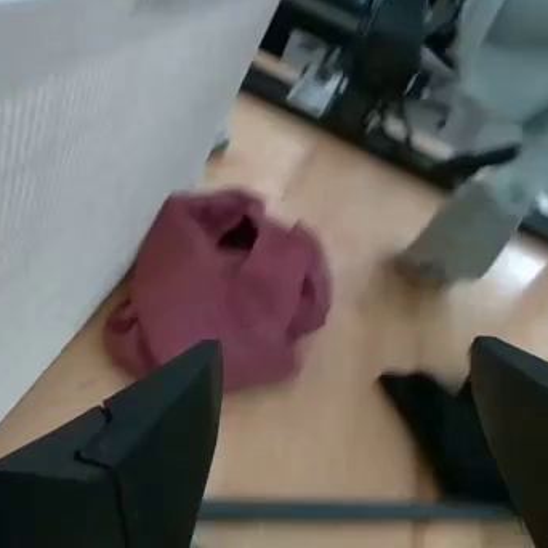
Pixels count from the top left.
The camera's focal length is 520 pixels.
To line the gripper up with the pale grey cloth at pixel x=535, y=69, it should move 14.9 centimeters right and 6.1 centimeters up.
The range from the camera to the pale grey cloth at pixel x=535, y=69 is 34.5 centimeters.
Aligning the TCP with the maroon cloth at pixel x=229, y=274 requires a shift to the left.
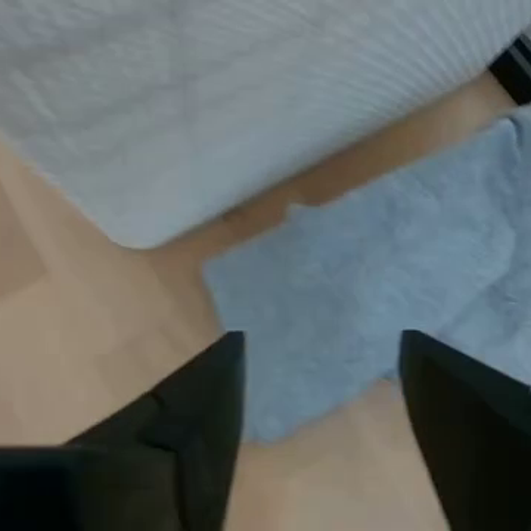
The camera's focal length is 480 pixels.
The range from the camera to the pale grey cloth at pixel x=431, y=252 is 25.2 centimeters.
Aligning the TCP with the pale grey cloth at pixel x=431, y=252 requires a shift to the right.
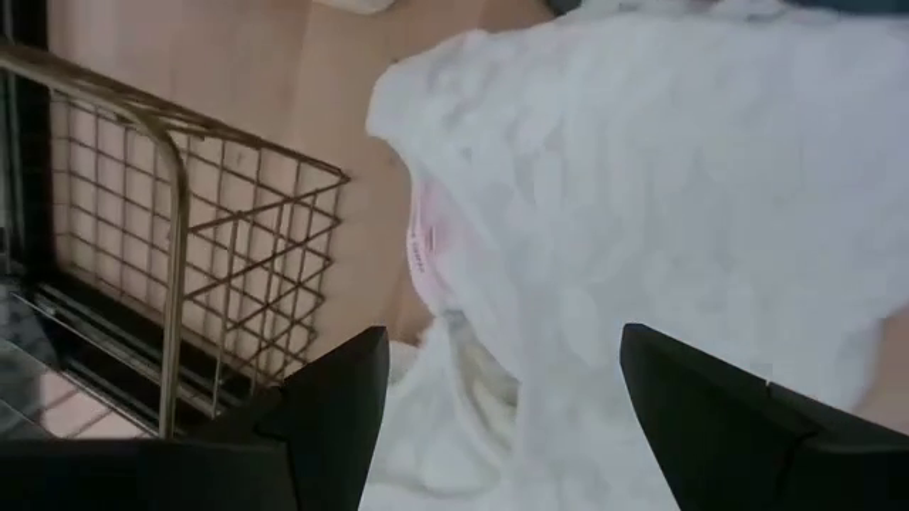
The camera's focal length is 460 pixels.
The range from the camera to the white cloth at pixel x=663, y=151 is 19.4 centimeters.
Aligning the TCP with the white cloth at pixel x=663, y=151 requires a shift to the right.
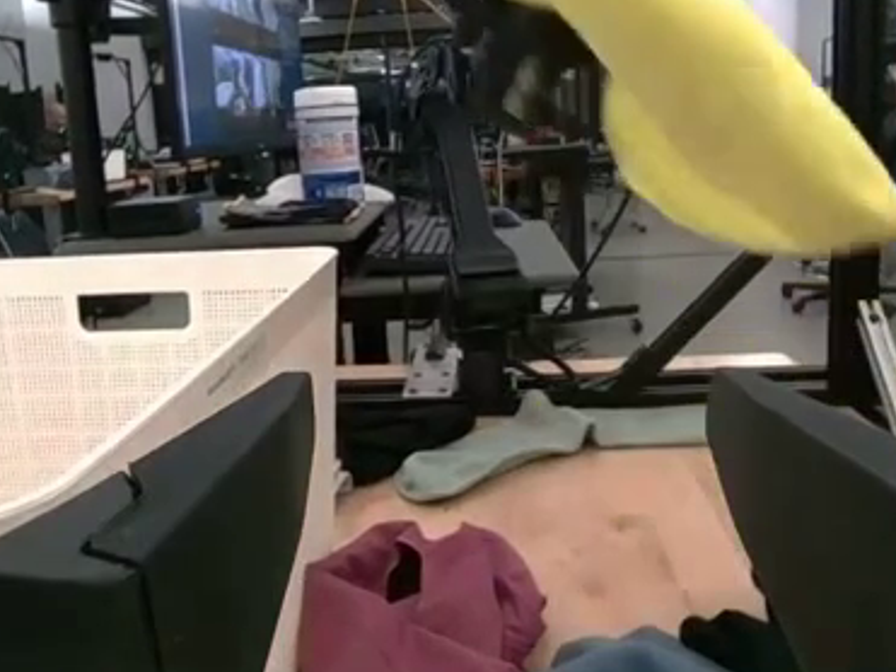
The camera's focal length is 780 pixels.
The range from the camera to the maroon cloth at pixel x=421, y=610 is 41.4 centimeters.
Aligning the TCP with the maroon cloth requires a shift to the left.
